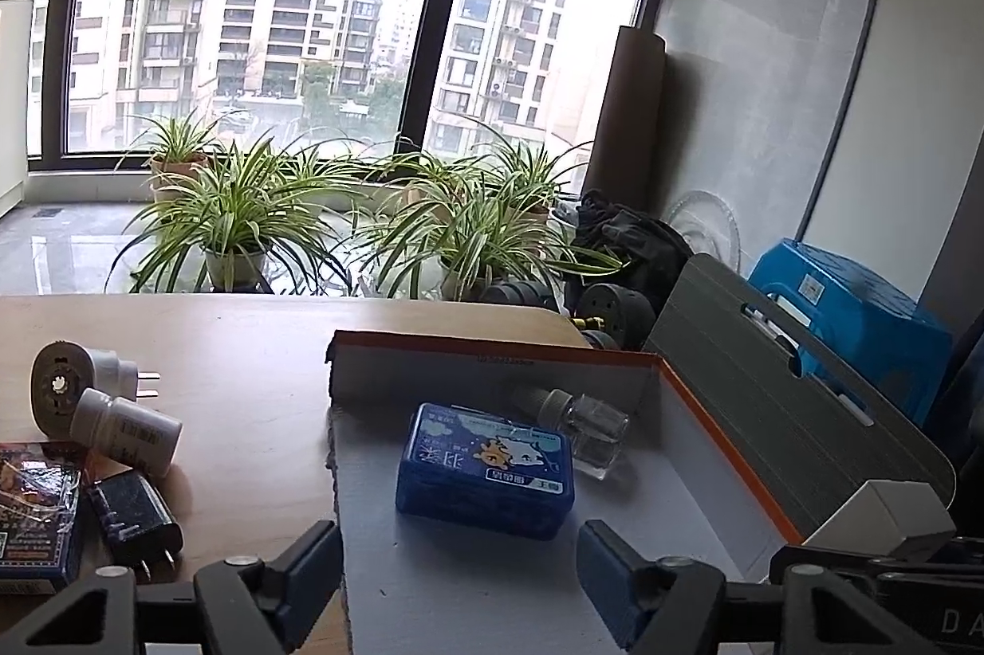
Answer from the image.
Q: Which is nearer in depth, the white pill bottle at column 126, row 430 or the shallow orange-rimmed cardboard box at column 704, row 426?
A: white pill bottle
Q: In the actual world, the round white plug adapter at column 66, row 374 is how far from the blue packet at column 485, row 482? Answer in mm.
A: 225
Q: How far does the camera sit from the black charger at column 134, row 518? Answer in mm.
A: 232
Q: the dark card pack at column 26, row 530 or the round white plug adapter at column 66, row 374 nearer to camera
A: dark card pack
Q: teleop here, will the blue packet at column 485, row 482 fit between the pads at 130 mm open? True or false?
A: True
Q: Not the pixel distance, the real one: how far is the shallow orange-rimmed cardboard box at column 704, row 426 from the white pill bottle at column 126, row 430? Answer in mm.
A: 328
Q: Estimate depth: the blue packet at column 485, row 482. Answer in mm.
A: 283
